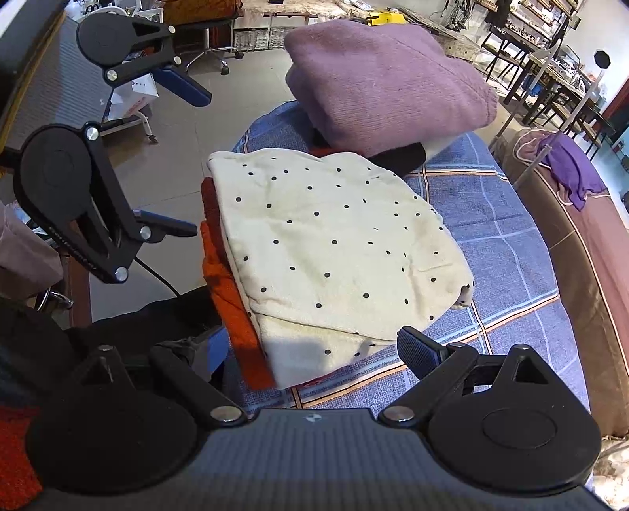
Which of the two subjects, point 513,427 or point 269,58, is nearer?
point 513,427

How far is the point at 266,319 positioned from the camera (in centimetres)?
21.5

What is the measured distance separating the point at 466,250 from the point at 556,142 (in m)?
0.765

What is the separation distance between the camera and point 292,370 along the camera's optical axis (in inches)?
8.10

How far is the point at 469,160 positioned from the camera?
1.791ft

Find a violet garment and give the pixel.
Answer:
(572, 164)

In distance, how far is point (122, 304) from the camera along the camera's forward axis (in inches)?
42.43

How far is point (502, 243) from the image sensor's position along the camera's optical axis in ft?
1.657

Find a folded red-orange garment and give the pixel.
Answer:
(224, 283)

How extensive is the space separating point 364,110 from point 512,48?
4.044 m

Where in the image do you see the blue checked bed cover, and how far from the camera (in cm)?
[497,251], 49.6 cm

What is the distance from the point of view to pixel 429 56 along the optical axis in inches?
13.93

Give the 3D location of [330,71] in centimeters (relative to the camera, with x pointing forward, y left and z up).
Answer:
(34.6, -2.2, 25.0)

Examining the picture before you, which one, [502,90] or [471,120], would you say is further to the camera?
[502,90]

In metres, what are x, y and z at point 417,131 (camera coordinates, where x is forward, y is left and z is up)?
(0.404, -0.156, 0.188)

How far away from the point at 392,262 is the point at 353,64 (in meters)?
0.281

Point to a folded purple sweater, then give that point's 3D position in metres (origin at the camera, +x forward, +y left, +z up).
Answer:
(386, 81), at (0.347, -0.099, 0.238)

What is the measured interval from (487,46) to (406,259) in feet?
12.824

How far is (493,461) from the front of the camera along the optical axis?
1.47 inches

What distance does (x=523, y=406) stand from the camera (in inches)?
1.95

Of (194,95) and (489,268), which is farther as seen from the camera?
(489,268)
